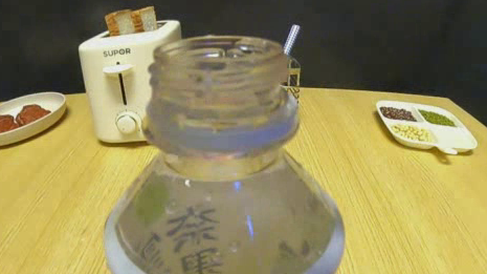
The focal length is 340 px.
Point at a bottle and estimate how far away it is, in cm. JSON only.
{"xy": [222, 232], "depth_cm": 8.0}
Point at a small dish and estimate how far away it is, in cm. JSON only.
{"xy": [49, 101], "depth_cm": 58.5}
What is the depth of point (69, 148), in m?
0.45
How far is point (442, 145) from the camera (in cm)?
41.1
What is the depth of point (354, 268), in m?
0.27
